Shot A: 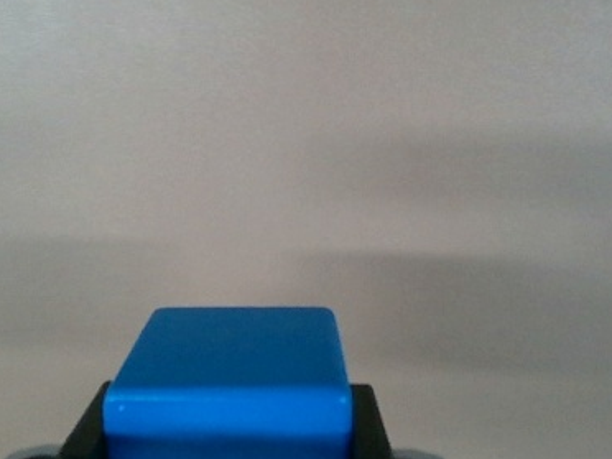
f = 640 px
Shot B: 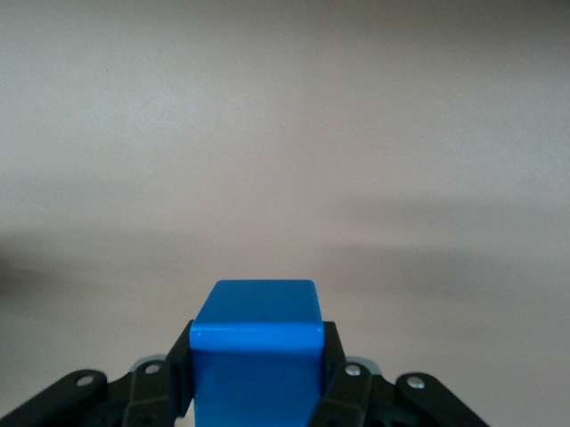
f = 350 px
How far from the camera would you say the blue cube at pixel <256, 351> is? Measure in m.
approximately 0.127 meters
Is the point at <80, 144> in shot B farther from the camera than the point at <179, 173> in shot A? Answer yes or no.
yes
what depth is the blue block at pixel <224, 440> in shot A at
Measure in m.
approximately 0.130 meters
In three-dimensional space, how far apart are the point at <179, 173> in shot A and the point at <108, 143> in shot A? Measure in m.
approximately 0.037 meters
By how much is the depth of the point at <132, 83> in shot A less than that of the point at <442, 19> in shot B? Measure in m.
0.080 meters
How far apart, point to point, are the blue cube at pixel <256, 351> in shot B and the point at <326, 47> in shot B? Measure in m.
approximately 0.348 meters
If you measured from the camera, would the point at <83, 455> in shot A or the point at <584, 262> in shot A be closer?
the point at <83, 455> in shot A
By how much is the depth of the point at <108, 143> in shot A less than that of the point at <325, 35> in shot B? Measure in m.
0.081 meters
